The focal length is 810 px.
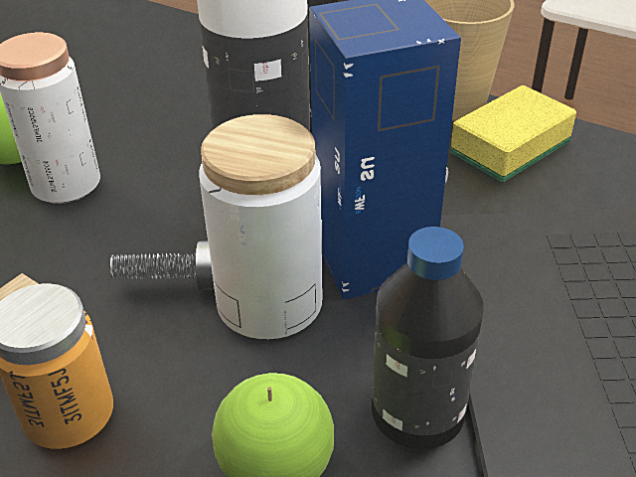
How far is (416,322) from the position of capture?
45.6 cm

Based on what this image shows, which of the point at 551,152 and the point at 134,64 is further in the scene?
the point at 134,64

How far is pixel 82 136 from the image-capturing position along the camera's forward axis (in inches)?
27.29

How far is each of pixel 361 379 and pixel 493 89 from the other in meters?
2.204

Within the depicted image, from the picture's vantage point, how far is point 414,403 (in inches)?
19.47

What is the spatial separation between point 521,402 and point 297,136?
0.748 ft

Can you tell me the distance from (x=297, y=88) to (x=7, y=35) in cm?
48.4

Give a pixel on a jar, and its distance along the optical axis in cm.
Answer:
(50, 365), 47.4 cm

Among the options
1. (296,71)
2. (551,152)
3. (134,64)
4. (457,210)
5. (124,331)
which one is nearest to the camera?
(124,331)

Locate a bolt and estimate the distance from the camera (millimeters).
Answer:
[166,266], 623 millimeters

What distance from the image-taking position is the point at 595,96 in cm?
258.4

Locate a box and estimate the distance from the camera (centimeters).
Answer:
(380, 131), 53.3 centimeters

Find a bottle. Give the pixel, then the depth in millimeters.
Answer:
(425, 343), 458 millimeters

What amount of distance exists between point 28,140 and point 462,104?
0.407 meters

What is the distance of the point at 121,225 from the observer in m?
0.698

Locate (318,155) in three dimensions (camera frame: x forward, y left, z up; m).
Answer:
(0.604, 0.000, 0.062)

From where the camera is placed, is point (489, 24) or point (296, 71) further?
point (489, 24)

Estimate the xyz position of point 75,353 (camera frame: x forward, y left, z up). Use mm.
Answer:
(482, 146, -69)

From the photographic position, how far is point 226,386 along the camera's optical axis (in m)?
0.564

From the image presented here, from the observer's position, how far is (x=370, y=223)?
582mm

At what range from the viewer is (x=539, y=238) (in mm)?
660
